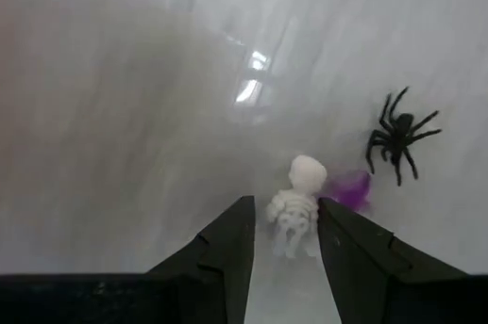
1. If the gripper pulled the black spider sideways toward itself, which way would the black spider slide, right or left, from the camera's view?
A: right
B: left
B
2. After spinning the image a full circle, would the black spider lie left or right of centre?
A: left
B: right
B
